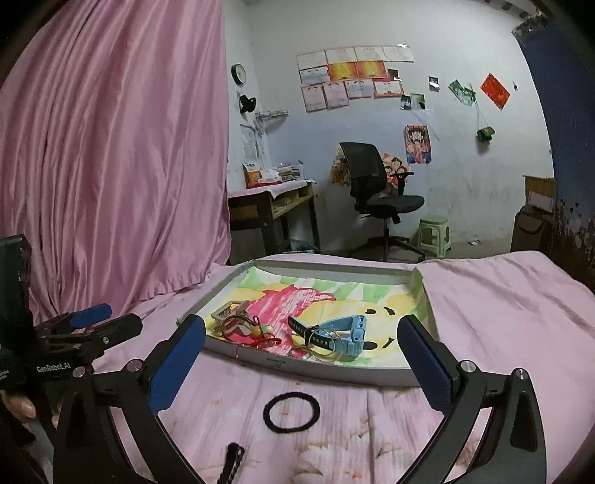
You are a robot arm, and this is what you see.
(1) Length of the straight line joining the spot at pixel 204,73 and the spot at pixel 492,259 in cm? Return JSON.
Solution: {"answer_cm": 144.2}
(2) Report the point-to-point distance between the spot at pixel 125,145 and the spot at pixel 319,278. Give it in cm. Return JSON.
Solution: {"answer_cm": 79.6}
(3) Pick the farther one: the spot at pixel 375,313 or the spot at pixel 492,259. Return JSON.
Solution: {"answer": "spot at pixel 492,259"}
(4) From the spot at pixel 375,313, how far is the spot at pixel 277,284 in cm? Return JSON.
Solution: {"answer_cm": 20.0}
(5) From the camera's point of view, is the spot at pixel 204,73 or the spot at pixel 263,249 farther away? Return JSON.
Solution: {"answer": "spot at pixel 263,249"}
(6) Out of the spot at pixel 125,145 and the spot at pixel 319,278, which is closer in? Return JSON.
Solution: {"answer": "spot at pixel 319,278"}
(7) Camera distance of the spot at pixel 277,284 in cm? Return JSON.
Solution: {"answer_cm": 45.0}
